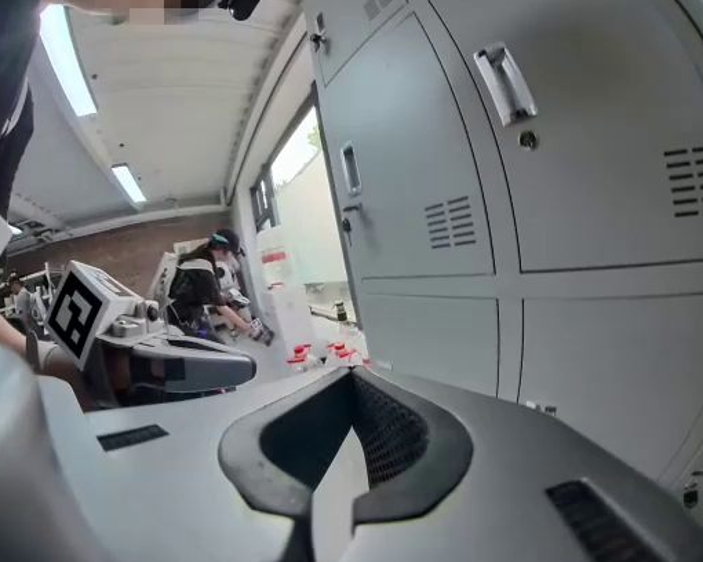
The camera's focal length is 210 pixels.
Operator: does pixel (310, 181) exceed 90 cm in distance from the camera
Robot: Yes.
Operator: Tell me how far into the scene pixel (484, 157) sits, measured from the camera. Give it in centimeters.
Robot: 19.0 cm.
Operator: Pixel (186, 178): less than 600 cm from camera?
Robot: Yes.
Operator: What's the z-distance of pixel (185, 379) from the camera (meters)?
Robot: 0.138 m.
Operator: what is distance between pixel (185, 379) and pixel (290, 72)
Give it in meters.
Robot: 1.980 m.
